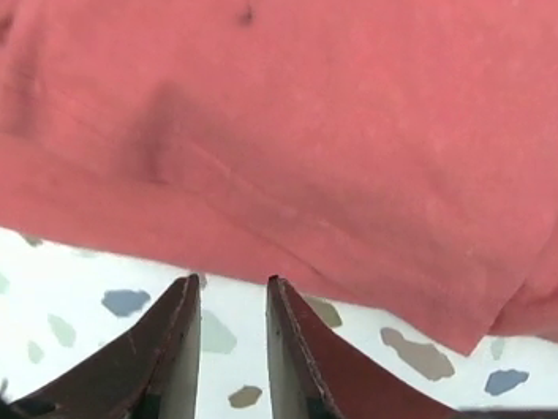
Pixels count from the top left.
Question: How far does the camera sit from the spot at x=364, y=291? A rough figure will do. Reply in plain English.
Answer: Approximately 23 centimetres.

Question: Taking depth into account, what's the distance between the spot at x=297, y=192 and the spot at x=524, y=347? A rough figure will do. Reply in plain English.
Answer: It's about 10 centimetres.

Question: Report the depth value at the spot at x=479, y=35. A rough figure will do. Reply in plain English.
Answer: The spot at x=479, y=35 sits about 22 centimetres away.

